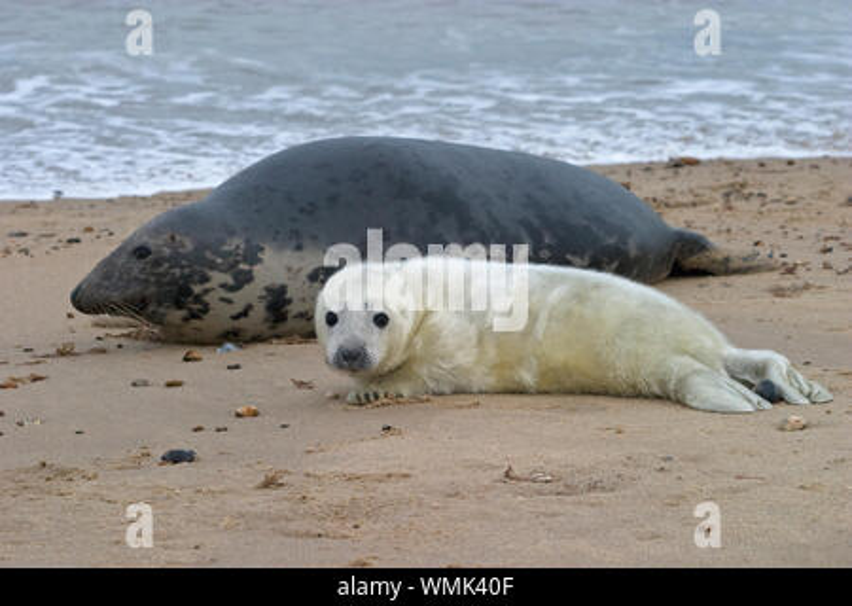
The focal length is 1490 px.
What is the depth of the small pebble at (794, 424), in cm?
379.4
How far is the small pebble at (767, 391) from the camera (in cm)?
423.0
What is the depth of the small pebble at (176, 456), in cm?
379.5
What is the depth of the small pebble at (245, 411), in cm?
444.1
